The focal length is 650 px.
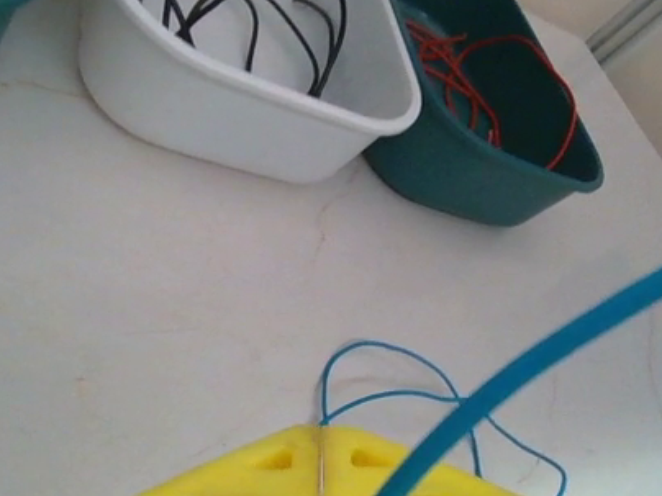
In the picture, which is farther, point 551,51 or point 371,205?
point 551,51

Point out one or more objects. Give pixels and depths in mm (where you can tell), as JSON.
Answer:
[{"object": "thin blue cable", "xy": [580, 331]}, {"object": "dark teal tray", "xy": [443, 180], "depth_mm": 359}, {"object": "white plastic tray", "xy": [197, 107], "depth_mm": 259}]

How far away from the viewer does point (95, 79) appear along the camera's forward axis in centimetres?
25.9

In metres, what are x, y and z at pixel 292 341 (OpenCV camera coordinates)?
(-0.016, 0.039, 0.275)

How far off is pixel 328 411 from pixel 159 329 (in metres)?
0.077

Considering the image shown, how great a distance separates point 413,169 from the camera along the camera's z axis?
357mm

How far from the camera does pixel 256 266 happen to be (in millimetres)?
285

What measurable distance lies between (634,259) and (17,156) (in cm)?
47.6

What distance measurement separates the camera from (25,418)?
195 millimetres

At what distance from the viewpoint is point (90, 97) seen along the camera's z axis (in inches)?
10.92

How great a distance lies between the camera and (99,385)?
0.215 meters

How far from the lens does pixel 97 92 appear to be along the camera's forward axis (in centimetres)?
26.3

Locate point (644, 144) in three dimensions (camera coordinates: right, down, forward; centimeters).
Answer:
(35.1, -11.6, 72.3)

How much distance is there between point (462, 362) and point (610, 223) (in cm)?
28.3

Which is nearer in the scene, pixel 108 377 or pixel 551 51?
pixel 108 377

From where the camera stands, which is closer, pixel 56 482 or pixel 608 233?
pixel 56 482

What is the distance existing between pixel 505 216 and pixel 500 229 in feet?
0.089

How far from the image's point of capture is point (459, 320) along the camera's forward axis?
13.83 inches
